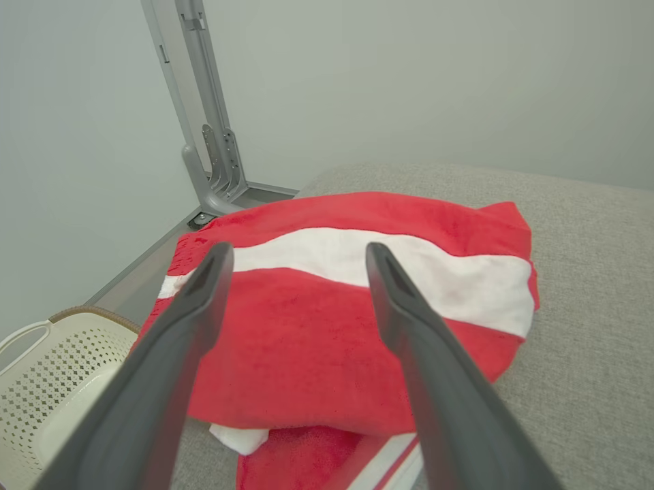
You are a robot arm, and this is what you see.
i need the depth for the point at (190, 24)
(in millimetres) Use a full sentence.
Looking through the camera, the point at (190, 24) is about 688 mm away.

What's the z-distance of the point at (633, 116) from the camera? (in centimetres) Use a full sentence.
The z-distance from the camera to the point at (633, 116) is 53.4 cm.

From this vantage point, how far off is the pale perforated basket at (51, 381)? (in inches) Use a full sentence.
In camera coordinates, the pale perforated basket at (51, 381) has a depth of 20.1 in.

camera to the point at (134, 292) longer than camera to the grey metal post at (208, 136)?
Nope

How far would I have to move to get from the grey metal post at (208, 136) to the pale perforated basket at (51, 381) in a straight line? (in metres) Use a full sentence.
A straight line from the grey metal post at (208, 136) to the pale perforated basket at (51, 381) would be 0.662 m long.

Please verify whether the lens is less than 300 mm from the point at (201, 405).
Yep

